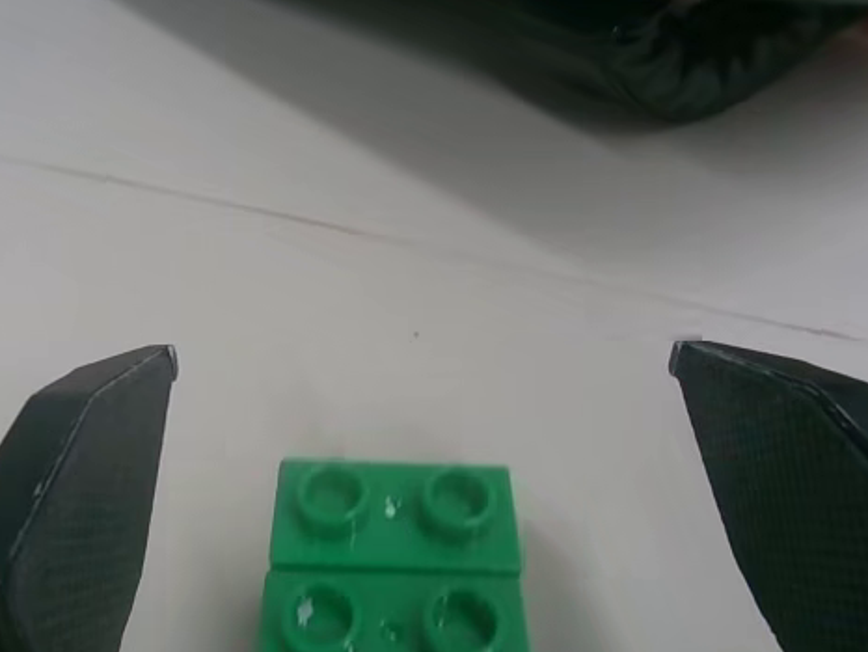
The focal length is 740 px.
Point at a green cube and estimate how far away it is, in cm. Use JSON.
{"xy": [395, 600], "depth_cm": 9.6}
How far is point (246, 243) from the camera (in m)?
0.20
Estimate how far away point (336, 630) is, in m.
0.09
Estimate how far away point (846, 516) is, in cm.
6.7
